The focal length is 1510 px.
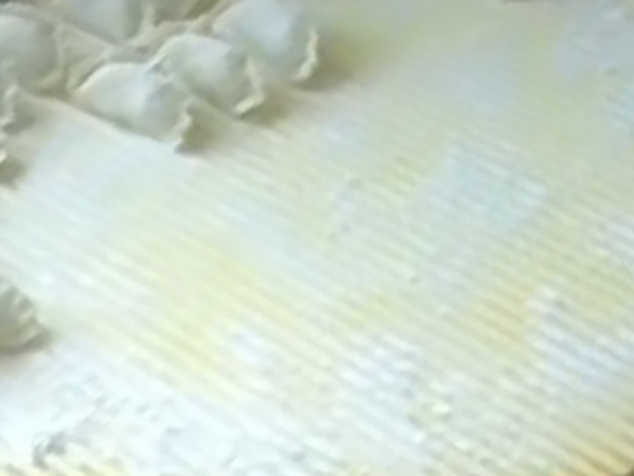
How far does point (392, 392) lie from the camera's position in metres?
0.514

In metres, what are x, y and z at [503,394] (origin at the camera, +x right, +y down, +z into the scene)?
(0.064, 0.053, 0.513)

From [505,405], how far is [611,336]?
0.053 meters

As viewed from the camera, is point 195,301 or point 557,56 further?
point 557,56

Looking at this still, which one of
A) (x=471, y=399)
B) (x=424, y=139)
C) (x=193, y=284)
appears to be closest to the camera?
(x=471, y=399)

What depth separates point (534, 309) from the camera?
1.795ft

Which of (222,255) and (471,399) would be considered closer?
(471,399)

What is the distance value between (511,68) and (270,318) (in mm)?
186

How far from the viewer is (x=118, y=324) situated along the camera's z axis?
547 millimetres

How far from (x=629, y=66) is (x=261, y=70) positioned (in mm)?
160

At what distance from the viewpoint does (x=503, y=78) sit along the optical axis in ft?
2.156

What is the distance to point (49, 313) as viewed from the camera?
1.818 feet

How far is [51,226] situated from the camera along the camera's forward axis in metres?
0.598

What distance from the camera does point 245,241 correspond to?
1.911ft

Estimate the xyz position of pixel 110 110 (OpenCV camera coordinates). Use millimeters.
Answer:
(-87, -54, 648)

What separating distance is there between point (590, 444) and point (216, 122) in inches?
9.08

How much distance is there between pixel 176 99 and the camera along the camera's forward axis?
0.631m

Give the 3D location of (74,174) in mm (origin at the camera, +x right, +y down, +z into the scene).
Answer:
(-99, -26, 624)

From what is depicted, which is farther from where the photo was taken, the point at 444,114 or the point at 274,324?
the point at 444,114

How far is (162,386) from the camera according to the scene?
0.518 metres

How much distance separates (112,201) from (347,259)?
103 mm

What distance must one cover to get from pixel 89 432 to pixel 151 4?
0.851 feet

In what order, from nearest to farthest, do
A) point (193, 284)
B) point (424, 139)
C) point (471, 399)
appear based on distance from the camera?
point (471, 399) < point (193, 284) < point (424, 139)
